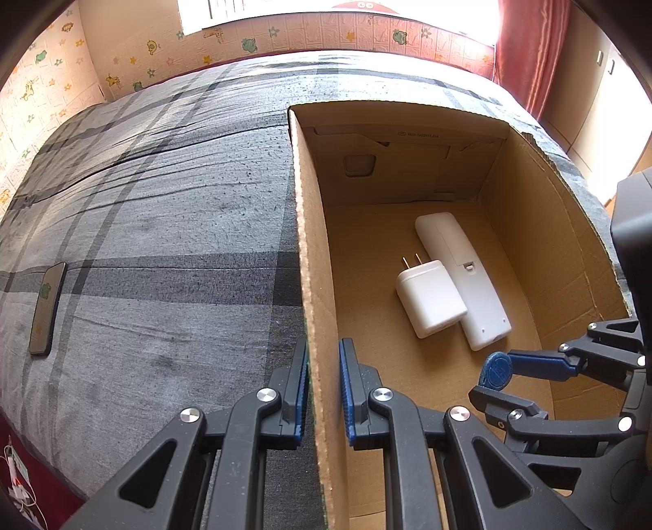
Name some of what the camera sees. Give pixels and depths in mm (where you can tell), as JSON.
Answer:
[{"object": "white plug charger", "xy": [429, 299], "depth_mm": 171}, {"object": "open cardboard box", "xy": [562, 261]}, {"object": "dark phone", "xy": [47, 308]}, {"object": "red curtain", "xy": [530, 49]}, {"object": "round blue key fob", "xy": [494, 369], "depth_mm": 129}, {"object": "white remote", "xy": [465, 277], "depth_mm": 187}]

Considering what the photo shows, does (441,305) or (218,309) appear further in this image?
(218,309)

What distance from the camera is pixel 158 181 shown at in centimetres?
30.1

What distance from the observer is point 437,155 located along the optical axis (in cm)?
20.0

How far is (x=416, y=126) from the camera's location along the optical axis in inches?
6.82

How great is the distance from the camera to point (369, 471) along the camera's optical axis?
0.453ft

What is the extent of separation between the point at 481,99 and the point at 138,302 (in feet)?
2.864

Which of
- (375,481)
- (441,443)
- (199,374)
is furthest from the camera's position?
(199,374)

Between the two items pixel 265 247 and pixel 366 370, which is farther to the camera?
pixel 265 247

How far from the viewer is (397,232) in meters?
0.232

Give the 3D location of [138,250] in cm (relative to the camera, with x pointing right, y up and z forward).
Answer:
(-21.7, 3.7, 23.8)

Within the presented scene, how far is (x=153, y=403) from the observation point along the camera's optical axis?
0.158 m

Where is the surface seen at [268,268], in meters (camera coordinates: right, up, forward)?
(-0.047, 0.012, 0.220)

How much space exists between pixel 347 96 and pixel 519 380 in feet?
1.727

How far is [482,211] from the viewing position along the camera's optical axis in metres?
0.245

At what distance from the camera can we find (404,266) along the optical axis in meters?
0.214

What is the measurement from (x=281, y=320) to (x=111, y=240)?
10.79 inches

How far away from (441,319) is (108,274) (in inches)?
13.80
